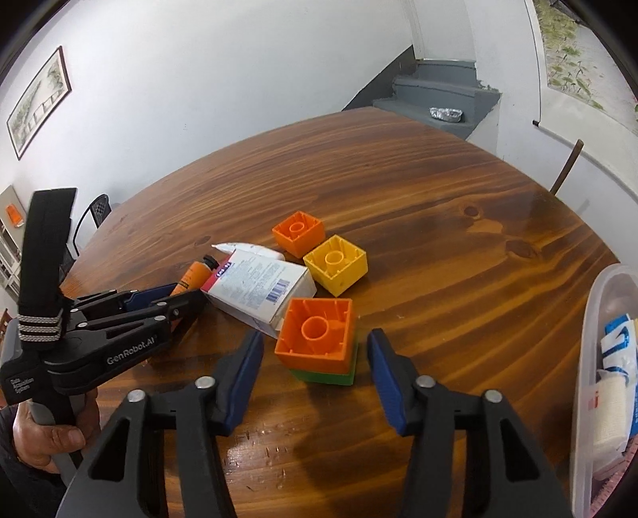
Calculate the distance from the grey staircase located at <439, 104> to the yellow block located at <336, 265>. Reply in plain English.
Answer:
The straight-line distance between the grey staircase located at <439, 104> and the yellow block located at <336, 265> is 154.1 centimeters.
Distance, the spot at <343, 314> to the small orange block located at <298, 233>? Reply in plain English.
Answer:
The direct distance between the spot at <343, 314> and the small orange block located at <298, 233> works out to 10.4 centimeters.
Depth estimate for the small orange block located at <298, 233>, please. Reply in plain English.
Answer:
The estimated depth of the small orange block located at <298, 233> from the camera is 20.0 centimeters.
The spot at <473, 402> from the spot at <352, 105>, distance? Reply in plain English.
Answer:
The direct distance between the spot at <473, 402> and the spot at <352, 105> works out to 199.7 centimeters.
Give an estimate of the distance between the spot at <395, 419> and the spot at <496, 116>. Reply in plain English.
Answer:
Measured in 3D, the distance from the spot at <395, 419> to the spot at <496, 116> is 150.2 centimeters.
